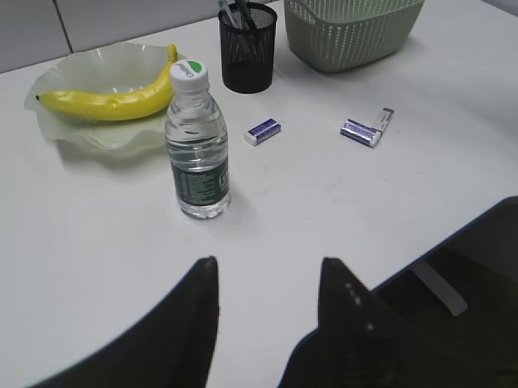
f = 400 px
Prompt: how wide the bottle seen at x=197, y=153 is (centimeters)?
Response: About 5.7 centimeters

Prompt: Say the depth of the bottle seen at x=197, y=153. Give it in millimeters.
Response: About 366 millimeters

